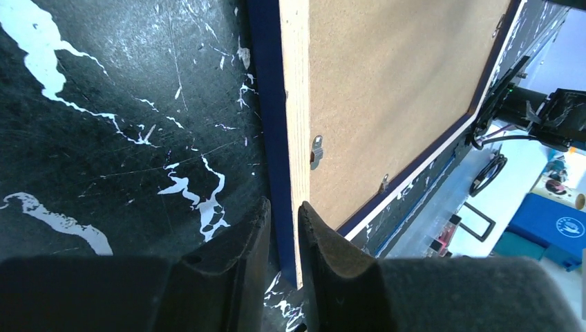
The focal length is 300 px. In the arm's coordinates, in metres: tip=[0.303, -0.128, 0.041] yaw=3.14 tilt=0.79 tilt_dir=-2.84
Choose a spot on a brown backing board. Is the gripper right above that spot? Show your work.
Brown backing board: pixel (399, 51)
Where the gripper would land: (251, 181)
Offset right in the picture ≈ 0.122 m
Offset up in the picture ≈ 0.046 m
Picture right, in the arm's axes = (cos(yaw), sin(yaw)) = (cos(3.14), sin(3.14)) = (-1.000, 0.002)
Picture up, in the arm's axes = (-sin(yaw), cos(yaw)) = (-0.002, -1.000)
Move = offset right · picture right + offset up · picture up = 0.122 · (-1.000, 0.002) + 0.046 · (-0.002, -1.000) = (-0.122, -0.046) m
Goal = tip + move = (0.303, -0.128) + (-0.122, -0.046) = (0.181, -0.174) m
Distance to move = √((-0.122)² + (-0.046)²) = 0.130 m
Lined up (within 0.02 m)? 0.130 ≥ 0.02, so no
